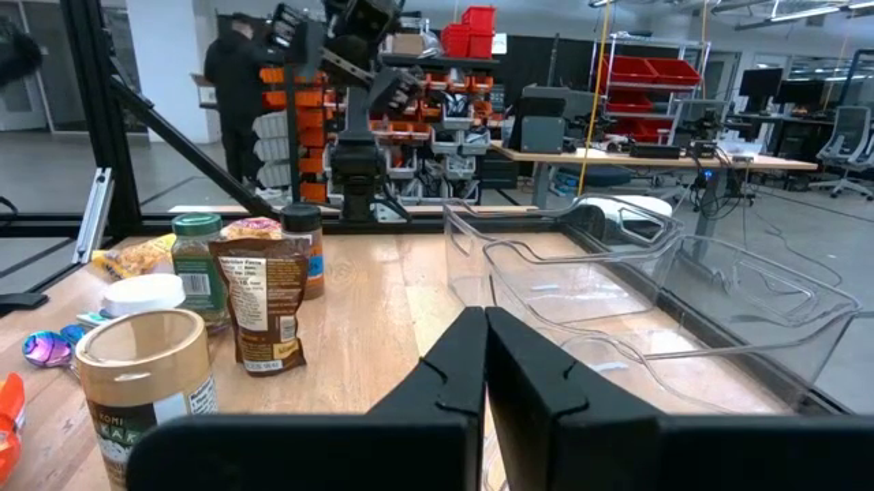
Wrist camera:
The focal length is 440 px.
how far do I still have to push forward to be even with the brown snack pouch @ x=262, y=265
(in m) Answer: 0.223 meters
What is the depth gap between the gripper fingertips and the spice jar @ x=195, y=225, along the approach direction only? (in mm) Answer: 292 millimeters
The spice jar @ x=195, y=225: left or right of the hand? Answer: left
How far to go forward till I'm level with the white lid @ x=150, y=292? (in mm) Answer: 164 millimeters
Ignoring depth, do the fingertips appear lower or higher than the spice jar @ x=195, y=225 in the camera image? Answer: lower
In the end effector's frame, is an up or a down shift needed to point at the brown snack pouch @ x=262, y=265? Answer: down
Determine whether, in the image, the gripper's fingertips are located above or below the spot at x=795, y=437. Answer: above
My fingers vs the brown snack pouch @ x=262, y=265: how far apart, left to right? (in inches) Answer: 5.9 inches to the left
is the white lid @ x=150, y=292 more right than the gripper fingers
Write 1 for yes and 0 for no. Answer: 0
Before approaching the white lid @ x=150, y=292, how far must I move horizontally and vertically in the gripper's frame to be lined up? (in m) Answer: 0.201 meters to the left, then 0.074 meters down
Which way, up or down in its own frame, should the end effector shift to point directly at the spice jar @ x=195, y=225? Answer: down
